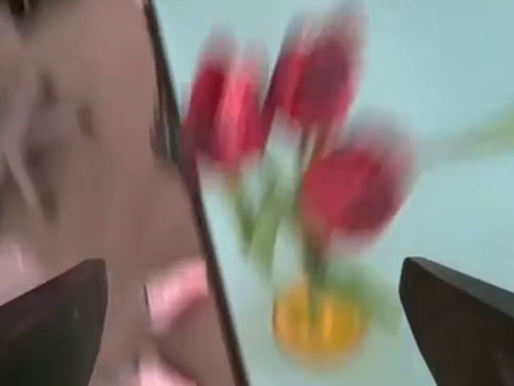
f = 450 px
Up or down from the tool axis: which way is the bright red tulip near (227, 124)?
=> Move up.
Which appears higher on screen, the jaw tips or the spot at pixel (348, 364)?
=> In the frame, the jaw tips appear higher than the spot at pixel (348, 364).
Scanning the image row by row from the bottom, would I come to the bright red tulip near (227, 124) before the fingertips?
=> No.
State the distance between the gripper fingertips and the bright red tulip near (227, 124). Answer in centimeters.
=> About 7.2 centimeters straight-line.
